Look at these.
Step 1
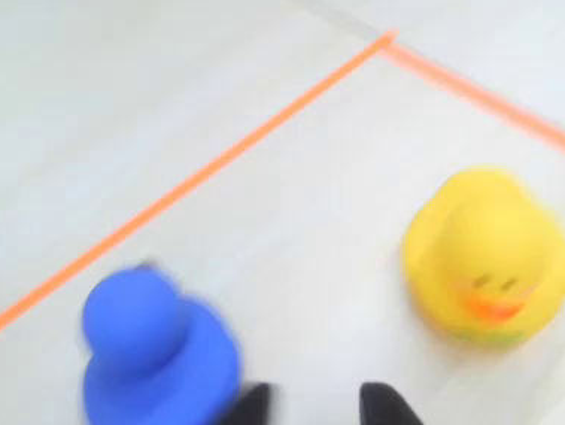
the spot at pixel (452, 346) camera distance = 7 inches
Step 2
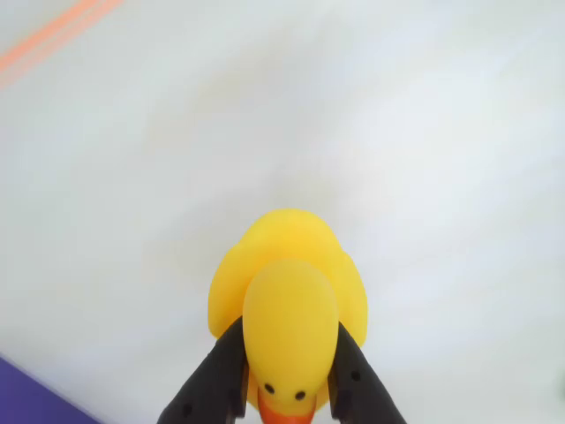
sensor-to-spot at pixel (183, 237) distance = 9 inches
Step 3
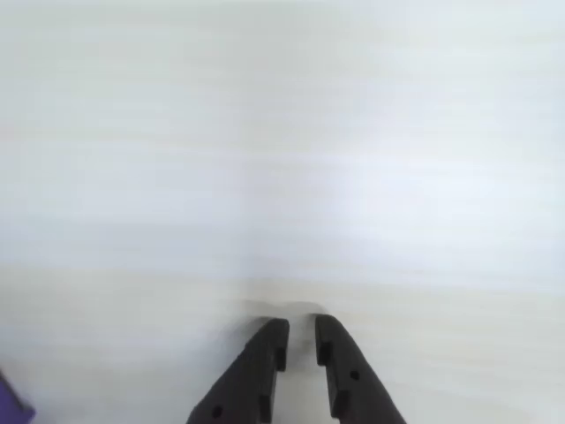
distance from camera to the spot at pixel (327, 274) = 4 inches
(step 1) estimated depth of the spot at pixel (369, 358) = 7 inches
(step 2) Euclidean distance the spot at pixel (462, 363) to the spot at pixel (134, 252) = 9 inches
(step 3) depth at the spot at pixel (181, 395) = 5 inches
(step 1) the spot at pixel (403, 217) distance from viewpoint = 8 inches
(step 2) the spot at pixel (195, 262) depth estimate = 9 inches
